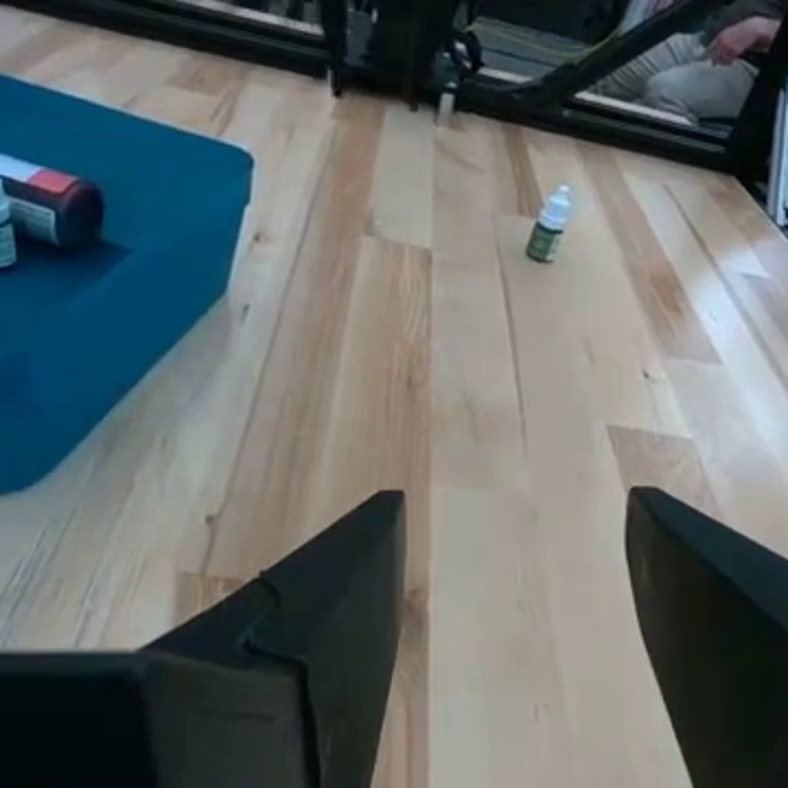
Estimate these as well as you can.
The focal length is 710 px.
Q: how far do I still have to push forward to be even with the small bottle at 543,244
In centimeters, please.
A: approximately 37.5 cm
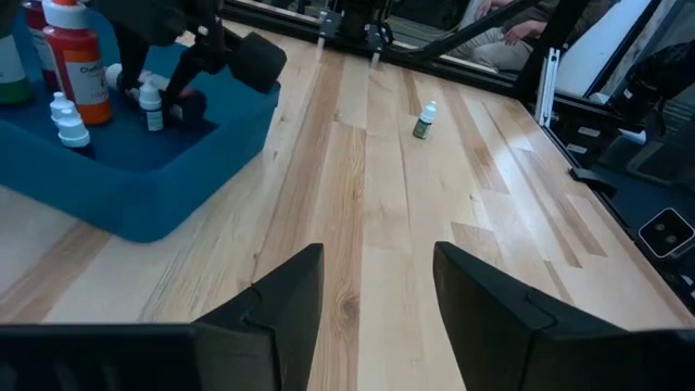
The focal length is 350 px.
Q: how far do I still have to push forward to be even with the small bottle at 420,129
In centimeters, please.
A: approximately 37.1 cm
